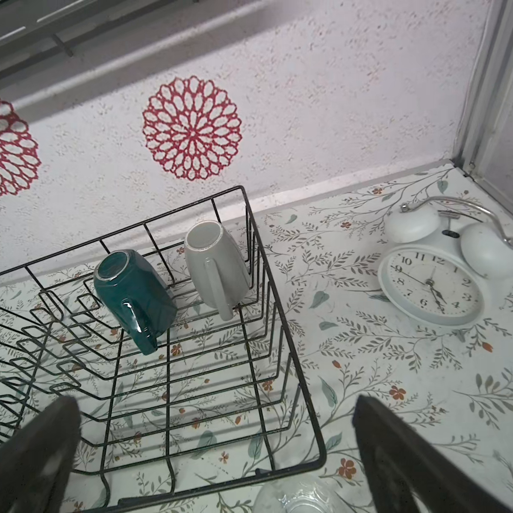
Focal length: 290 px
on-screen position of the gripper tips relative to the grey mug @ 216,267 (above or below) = below
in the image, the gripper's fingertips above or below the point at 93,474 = above
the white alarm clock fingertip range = 31.3 centimeters
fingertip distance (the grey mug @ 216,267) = 26.6 centimeters
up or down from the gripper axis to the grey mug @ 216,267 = down
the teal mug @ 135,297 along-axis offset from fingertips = 24.8 centimeters
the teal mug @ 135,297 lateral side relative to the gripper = left
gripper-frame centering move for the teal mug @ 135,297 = left: 11.0 centimeters / down: 13.0 centimeters
